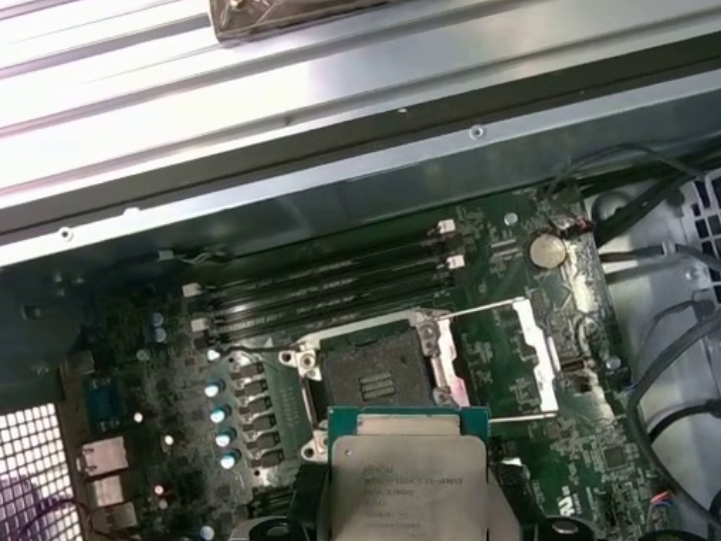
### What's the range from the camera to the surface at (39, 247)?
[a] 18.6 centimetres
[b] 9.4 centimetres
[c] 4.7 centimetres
[a]

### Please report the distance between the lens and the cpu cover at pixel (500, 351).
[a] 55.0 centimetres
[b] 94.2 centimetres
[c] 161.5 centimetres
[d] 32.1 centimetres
[d]

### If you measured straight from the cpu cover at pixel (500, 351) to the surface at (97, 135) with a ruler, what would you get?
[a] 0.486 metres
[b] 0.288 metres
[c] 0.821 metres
[b]

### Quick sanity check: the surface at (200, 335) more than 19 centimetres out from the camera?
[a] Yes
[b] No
[a]

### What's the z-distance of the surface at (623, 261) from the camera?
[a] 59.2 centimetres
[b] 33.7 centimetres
[b]

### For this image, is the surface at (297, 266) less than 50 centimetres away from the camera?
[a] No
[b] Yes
[b]

